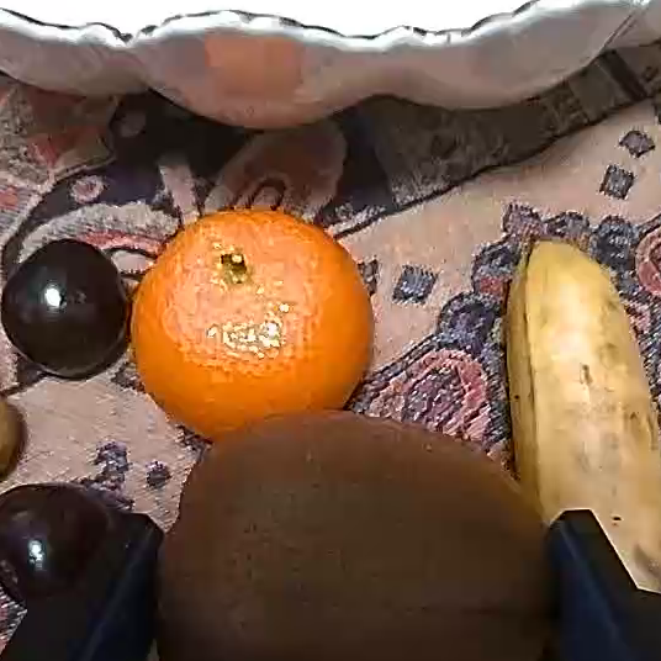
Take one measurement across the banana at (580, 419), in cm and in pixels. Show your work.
Physical span ≈ 2.8 cm
Endpoints: (512, 431), (655, 407)
Apparent span = sqrt((655 - 512)^2 + (431 - 407)^2) = 145 px
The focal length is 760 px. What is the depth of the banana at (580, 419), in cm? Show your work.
Distance = focal length * physical span / apparent span = 760 * 2.8 / 145 = 14.7 cm
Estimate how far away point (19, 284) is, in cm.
15.2
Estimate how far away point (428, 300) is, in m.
0.172
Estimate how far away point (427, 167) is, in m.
0.191
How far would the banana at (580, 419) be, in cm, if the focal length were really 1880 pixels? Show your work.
Distance = focal length * physical span / apparent span = 1880 * 2.8 / 145 = 36.3 cm
